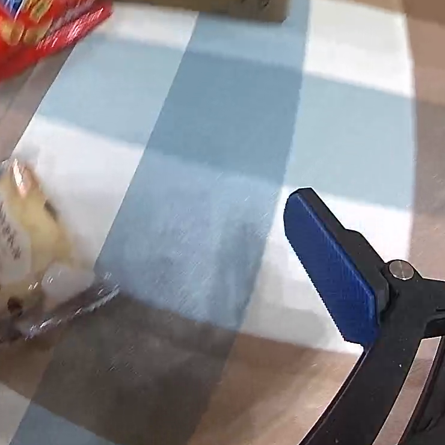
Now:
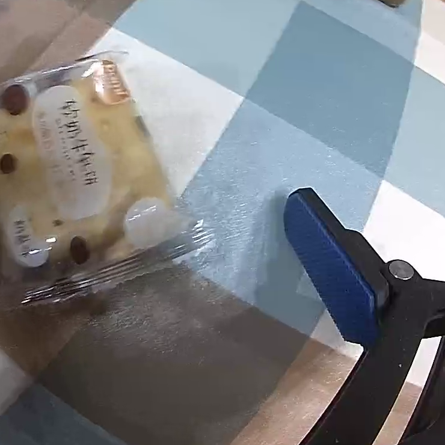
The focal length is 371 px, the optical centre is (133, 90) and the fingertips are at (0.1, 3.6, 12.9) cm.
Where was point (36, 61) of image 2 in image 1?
out of view
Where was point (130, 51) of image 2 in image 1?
[49, 133]
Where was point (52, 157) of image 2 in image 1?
out of view
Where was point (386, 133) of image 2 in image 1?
[282, 143]
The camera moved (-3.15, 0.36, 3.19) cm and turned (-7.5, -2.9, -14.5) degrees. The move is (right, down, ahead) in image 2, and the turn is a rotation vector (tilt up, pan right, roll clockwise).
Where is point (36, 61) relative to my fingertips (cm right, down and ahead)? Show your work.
In image 1: out of view, so can't triangulate
Depth by eye ~ 15.2 cm
Right of the camera = (x - centre x) * depth / focal length = (36 - 133) * 15.2 / 371 = -4.0 cm
Down from the camera = (y - centre y) * depth / focal length = (61 - 90) * 15.2 / 371 = -1.2 cm
From the fingertips = (right, down, depth) - fingertips = (-4.0, -1.2, 15.2) - (0.1, 3.6, 12.9) = (-4.1, -4.8, 2.3) cm
Between the fingers? no
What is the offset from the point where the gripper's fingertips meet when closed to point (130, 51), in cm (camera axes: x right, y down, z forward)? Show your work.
In image 1: (49, 133)
Lens distortion: small
With the camera's turn undone = (49, 133) rotated by (7.5, 2.9, 14.5) degrees = (67, 65)
Shift in x = 67 - 130 = -63 px
Pixels from centre = 67 - 133 = -66 px
Depth = (focal length * move right - pixels from centre * move ahead) / shift = (371 * (-3.15) - (-66) * 3.19) / (-63) = (-1168.65 - (-210.54)) / (-63) = -958.11 / (-63) = 15.2 cm
Right of the camera = (x - centre x) * depth / focal length = (130 - 133) * 15.2 / 371 = -0.1 cm
Down from the camera = (y - centre y) * depth / focal length = (51 - 90) * 15.2 / 371 = -1.6 cm
From the fingertips = (right, down, depth) - fingertips = (-0.1, -1.6, 15.2) - (0.1, 3.6, 12.9) = (-0.2, -5.2, 2.3) cm
Between the fingers? no
